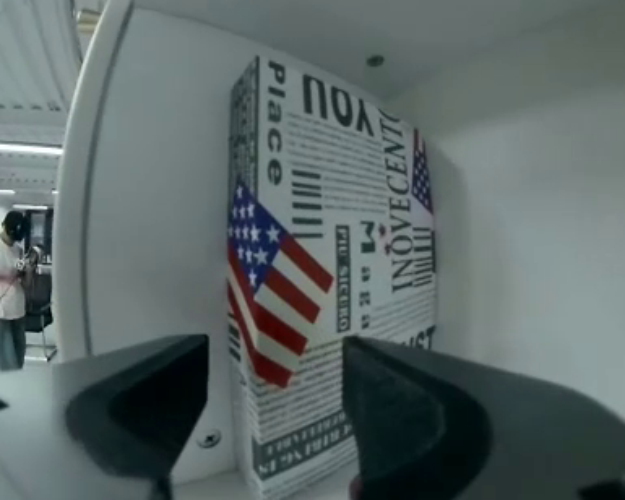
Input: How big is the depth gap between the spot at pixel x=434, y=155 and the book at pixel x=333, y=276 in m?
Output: It's 0.062 metres farther away.
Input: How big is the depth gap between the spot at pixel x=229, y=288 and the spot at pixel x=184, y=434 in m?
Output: It's 0.046 metres farther away.
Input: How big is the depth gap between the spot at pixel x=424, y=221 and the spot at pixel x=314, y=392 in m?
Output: It's 0.058 metres farther away.
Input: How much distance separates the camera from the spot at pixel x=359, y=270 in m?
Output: That's 0.136 metres.
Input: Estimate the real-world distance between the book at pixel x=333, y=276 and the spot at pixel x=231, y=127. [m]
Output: approx 0.096 metres
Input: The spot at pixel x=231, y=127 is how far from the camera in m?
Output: About 0.114 metres.
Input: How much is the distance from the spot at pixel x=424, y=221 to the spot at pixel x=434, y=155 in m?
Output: Close to 0.061 metres.
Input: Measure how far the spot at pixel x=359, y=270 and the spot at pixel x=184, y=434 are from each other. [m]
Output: Best guess: 0.110 metres.
